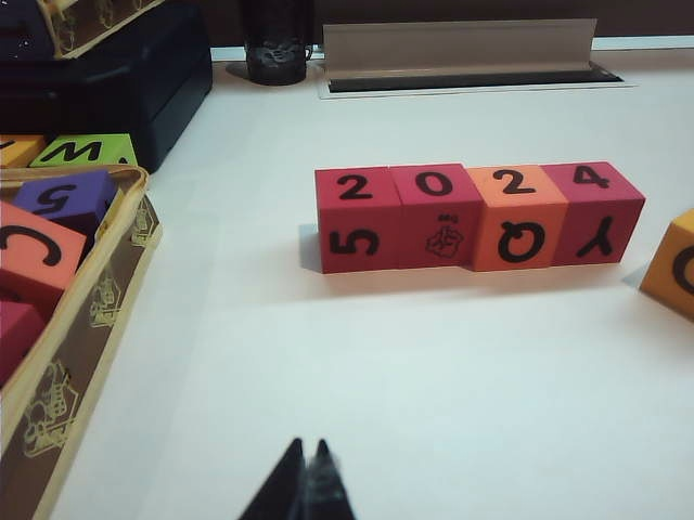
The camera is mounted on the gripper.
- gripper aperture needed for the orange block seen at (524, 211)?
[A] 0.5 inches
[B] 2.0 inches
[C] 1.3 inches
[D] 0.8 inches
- B
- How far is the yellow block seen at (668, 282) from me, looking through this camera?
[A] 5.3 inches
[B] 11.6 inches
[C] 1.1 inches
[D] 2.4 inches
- B
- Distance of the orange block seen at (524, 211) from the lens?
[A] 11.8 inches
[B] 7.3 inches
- A
